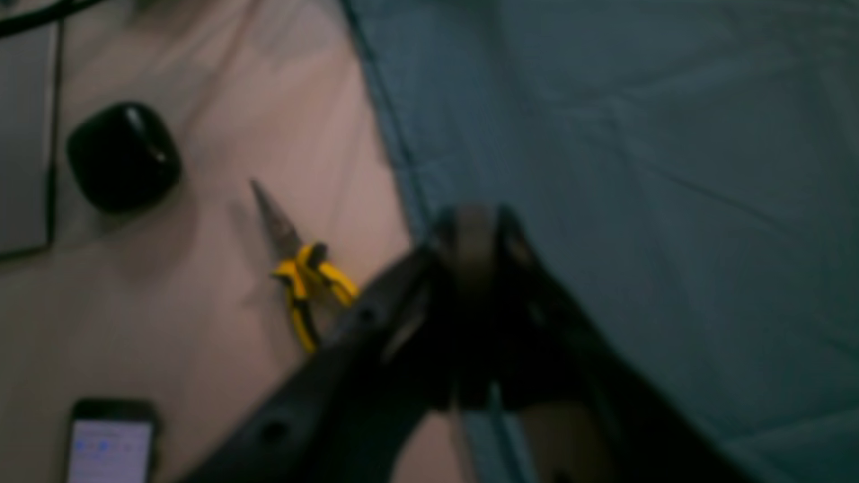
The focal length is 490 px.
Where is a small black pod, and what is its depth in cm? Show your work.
Pixel: (124, 156)
Edge pixels: (101, 111), (146, 206)
Size in the image = sqrt((146 - 101)**2 + (206 - 111)**2) = 105 px
Physical size ~ 7.9 cm
Depth = focal length * physical size / size in the image = 490 * 7.9 / 105 = 36.9 cm
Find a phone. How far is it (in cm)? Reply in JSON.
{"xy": [108, 463], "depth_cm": 38.0}
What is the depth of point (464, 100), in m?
0.38
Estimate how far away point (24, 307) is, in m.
0.41
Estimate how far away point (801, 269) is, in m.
0.33
